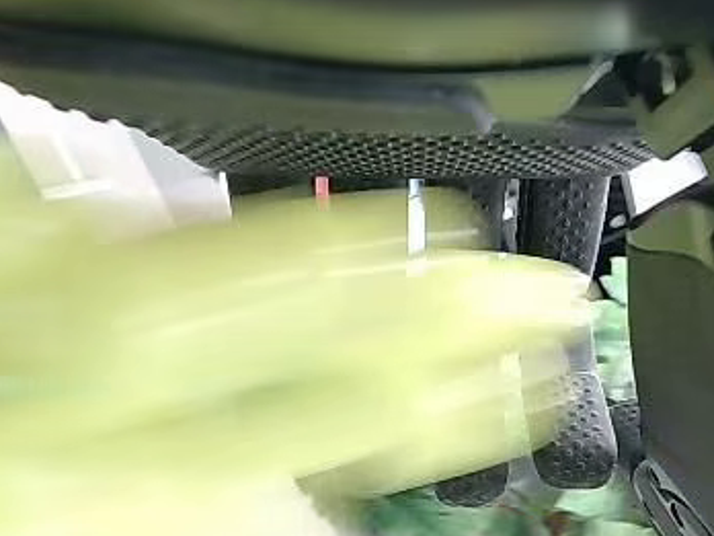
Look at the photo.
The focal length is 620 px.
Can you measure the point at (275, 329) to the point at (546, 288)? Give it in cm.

Roughly 4.1 centimetres in a straight line.

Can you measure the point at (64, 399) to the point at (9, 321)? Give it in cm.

Roughly 1.5 centimetres in a straight line.

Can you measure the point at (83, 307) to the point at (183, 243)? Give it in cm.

Roughly 2.4 centimetres in a straight line.

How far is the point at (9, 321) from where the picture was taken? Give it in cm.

Looks like 10.6 centimetres.

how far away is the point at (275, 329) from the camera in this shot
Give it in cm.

About 8.8 centimetres.

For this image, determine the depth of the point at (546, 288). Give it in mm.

92 millimetres, roughly.

